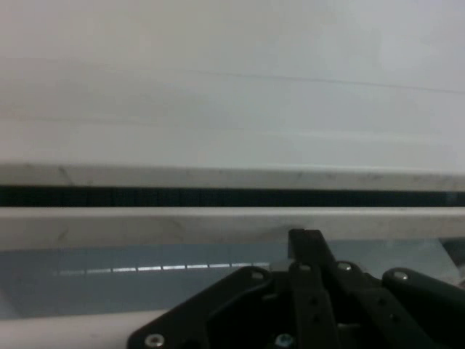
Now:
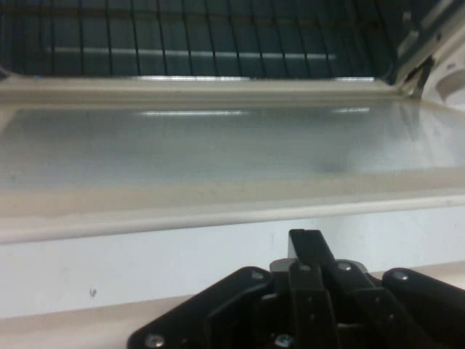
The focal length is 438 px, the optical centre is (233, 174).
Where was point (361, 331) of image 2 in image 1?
on the gripper
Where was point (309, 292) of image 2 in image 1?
on the gripper
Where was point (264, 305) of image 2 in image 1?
moved
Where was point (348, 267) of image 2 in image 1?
on the gripper
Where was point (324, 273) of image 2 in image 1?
on the gripper
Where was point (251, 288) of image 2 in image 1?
moved
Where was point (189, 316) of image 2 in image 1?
on the gripper
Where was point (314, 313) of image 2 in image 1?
on the gripper
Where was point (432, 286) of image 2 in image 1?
on the gripper
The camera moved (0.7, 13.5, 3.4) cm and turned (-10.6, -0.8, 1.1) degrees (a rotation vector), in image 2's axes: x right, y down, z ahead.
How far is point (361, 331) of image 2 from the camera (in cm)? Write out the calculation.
Match in image 1: it moves with the camera, so can't triangulate
Depth by eye ≈ 11.1 cm
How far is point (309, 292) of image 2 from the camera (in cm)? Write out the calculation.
Match in image 1: it moves with the camera, so can't triangulate
Depth by eye ≈ 11.7 cm
